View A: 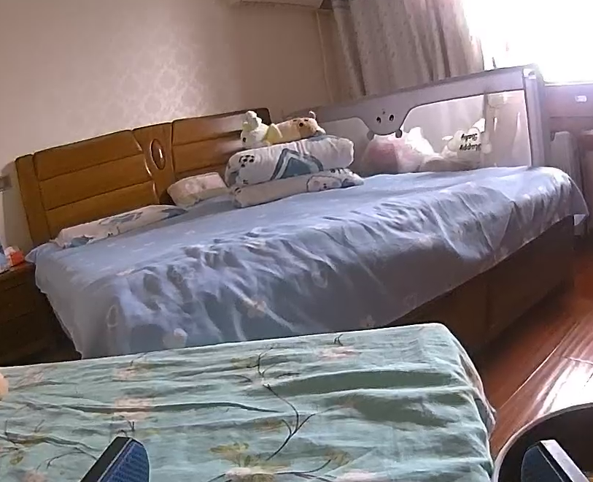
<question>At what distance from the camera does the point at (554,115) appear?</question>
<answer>I'd estimate 7.6 feet.</answer>
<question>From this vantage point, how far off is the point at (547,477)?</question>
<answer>Its depth is about 0.3 feet.</answer>
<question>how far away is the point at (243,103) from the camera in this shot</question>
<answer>Around 10.0 feet.</answer>
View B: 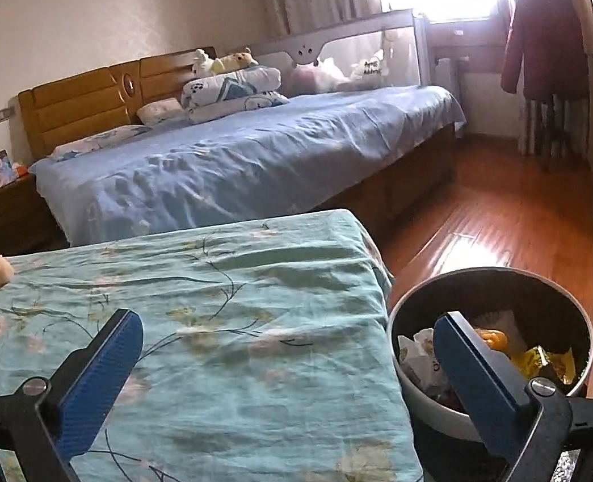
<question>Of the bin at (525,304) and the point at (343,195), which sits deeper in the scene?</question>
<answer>The more distant is the point at (343,195).</answer>
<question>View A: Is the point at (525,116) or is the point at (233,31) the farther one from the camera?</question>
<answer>The more distant is the point at (233,31).</answer>
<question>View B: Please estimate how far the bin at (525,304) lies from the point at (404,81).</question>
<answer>I'd say 5.8 feet.</answer>
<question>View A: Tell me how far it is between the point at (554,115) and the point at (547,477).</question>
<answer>Looks like 9.2 feet.</answer>
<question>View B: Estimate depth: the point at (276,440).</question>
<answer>0.6 feet from the camera.</answer>
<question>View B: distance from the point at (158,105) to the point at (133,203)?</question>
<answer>About 6.5 feet apart.</answer>
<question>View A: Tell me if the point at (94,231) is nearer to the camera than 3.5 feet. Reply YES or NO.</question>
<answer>NO</answer>
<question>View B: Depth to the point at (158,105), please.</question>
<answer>That's 7.3 feet.</answer>
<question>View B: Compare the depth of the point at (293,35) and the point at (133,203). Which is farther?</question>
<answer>Probably the point at (293,35).</answer>
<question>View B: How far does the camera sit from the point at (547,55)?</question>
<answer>Roughly 4.8 feet.</answer>
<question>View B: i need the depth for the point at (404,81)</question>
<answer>5.7 feet.</answer>
